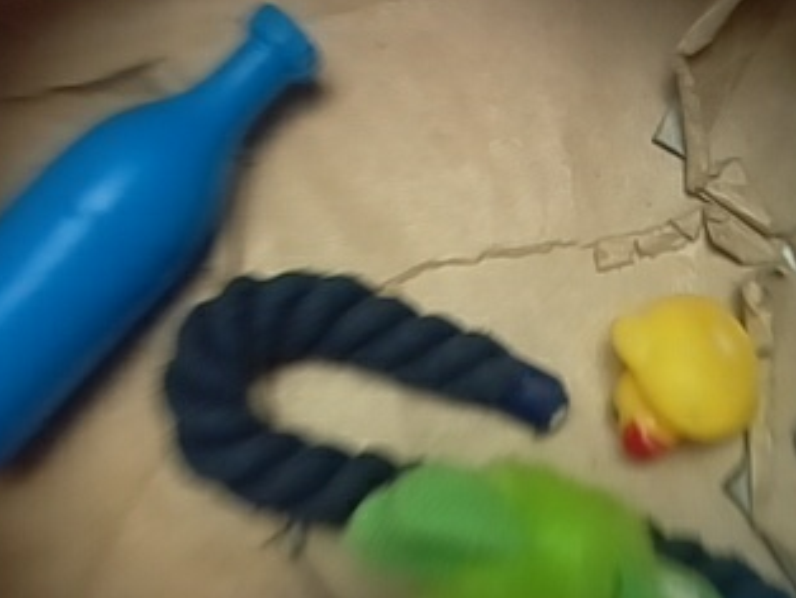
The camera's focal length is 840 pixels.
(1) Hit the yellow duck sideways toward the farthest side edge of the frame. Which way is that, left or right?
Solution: left
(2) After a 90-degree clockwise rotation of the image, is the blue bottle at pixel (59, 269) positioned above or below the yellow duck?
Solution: above
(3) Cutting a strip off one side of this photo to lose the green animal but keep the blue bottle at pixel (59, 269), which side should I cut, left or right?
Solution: right
